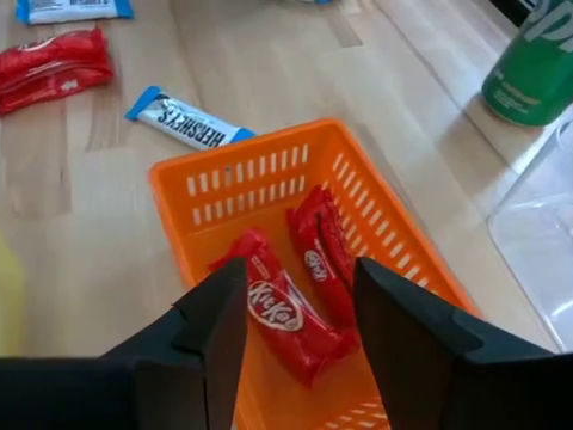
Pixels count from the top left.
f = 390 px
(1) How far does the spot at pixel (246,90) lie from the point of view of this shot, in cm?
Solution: 31.4 cm
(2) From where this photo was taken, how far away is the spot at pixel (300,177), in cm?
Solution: 24.3 cm
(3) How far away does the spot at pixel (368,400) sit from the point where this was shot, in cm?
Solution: 19.7 cm
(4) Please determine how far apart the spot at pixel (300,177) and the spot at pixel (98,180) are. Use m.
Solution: 0.132 m
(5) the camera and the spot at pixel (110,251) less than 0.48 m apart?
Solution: yes
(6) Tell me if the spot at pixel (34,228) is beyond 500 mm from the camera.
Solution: no
